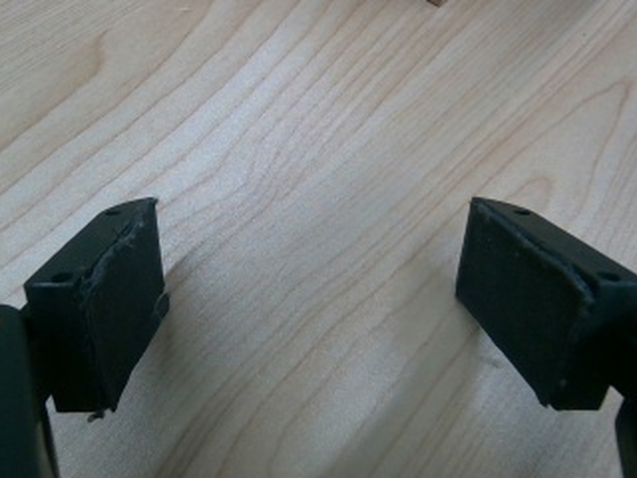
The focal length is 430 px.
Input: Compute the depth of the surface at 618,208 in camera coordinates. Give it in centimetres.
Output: The depth is 12.0 cm.
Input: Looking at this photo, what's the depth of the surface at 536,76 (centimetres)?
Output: The depth is 13.9 cm.
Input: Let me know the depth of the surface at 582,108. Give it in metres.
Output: It's about 0.135 m away.
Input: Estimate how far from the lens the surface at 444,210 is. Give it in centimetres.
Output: It's 11.6 cm away.
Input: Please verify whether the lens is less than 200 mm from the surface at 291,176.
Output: Yes
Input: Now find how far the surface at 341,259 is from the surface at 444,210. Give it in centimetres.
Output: About 3.1 cm, straight-line.
